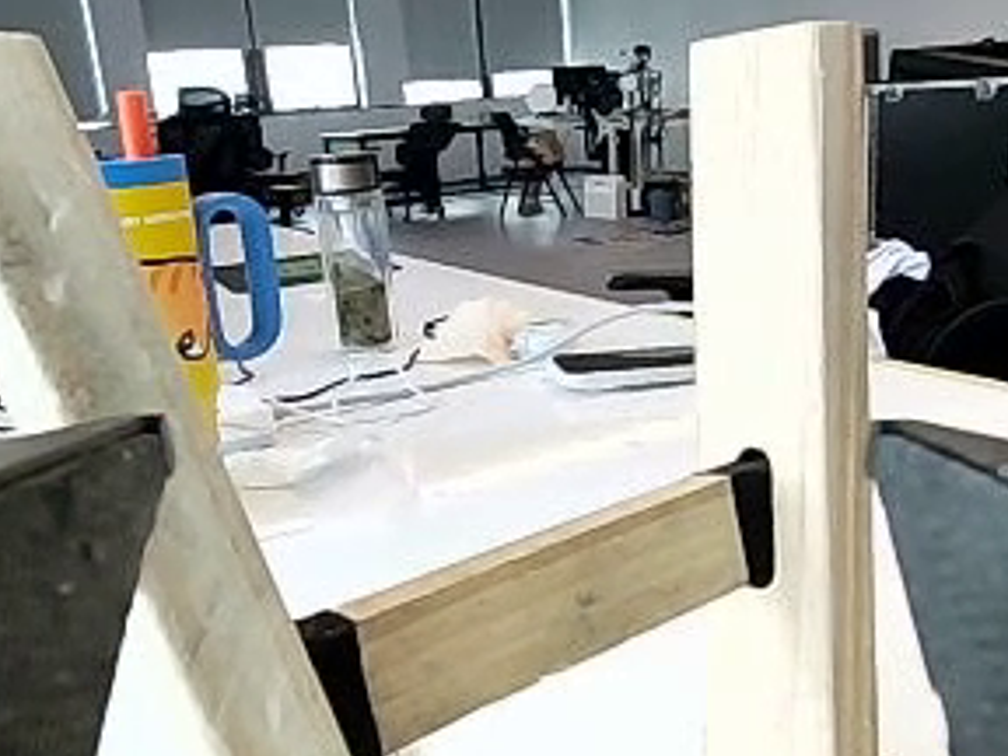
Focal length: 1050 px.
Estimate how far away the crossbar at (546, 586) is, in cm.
20.5
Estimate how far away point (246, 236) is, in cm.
63.5
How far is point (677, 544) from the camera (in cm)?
21.4
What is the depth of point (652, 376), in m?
0.809
